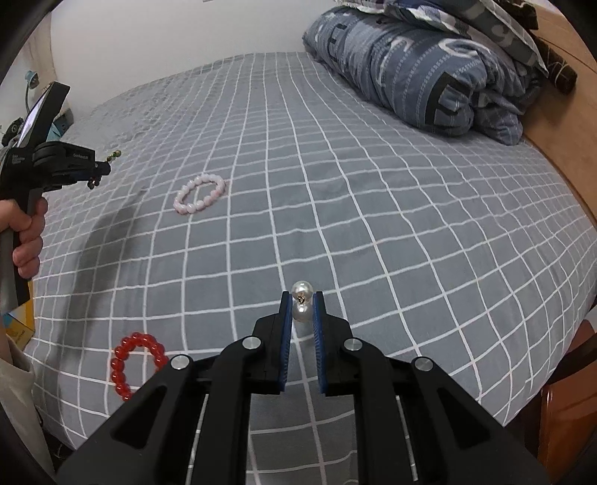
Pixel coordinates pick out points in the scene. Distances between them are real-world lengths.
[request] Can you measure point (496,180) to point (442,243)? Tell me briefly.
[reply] The distance of point (496,180) from point (442,243) is about 223 mm.
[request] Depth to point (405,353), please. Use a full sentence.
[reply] The estimated depth of point (405,353) from the camera is 160 mm.
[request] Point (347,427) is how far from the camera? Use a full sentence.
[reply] From the viewpoint of this photo, point (347,427) is 127 mm away.
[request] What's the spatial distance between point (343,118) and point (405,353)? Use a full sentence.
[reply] The direct distance between point (343,118) and point (405,353) works out to 451 mm.
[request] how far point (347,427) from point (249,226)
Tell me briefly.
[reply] Straight-line distance, point (347,427) to point (249,226): 216 mm.
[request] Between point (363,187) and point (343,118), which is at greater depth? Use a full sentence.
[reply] Between point (363,187) and point (343,118), the object deeper in the scene is point (343,118).
